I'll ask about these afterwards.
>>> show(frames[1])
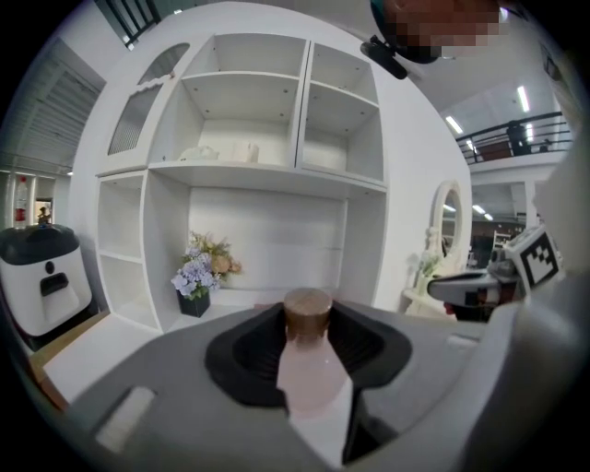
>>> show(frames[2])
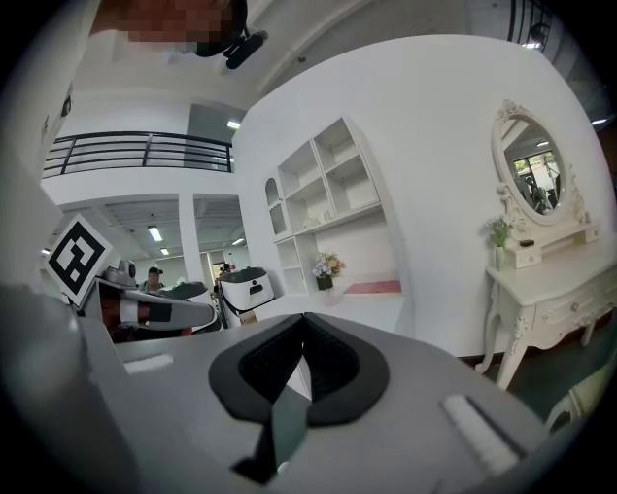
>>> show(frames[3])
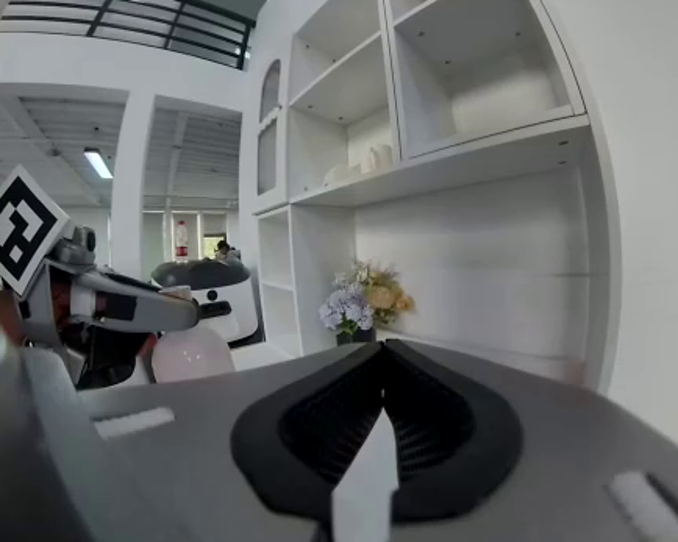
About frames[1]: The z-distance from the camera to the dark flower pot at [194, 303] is 39.8 cm.
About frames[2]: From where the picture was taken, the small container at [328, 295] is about 84.4 cm away.
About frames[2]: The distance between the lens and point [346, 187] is 102.6 cm.
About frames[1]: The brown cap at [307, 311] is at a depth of 9.1 cm.
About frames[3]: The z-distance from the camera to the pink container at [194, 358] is 19.5 cm.
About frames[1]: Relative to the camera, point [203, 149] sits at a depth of 34.1 cm.
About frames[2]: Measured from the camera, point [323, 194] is 117.8 cm away.
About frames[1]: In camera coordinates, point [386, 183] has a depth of 36.3 cm.
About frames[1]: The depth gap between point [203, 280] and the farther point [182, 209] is 7.9 cm.
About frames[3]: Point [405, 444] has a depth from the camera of 9.5 cm.
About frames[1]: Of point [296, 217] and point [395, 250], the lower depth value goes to point [296, 217].
